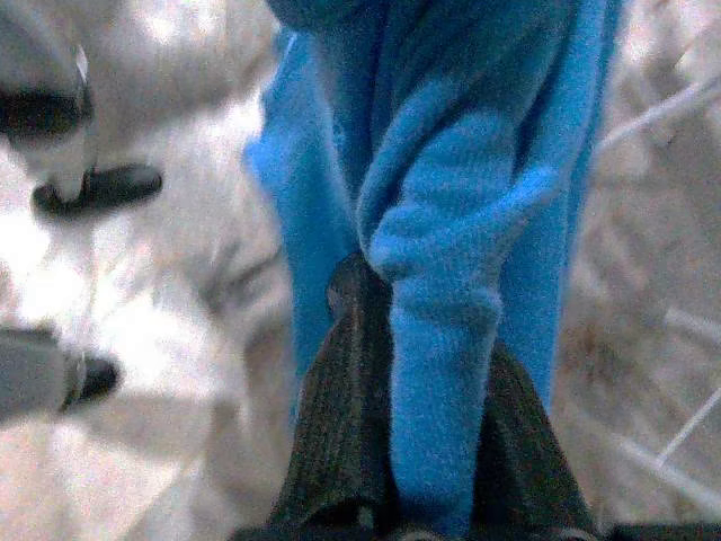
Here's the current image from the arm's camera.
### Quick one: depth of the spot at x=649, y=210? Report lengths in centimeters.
Approx. 107 centimeters

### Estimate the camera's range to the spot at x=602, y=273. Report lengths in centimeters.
Approx. 99 centimeters

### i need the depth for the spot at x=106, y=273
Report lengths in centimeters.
Approx. 70 centimeters

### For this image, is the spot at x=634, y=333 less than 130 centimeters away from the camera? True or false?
True

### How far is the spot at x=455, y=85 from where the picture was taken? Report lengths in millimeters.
Approx. 62 millimeters

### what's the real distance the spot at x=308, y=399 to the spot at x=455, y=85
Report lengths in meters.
Approx. 0.05 meters

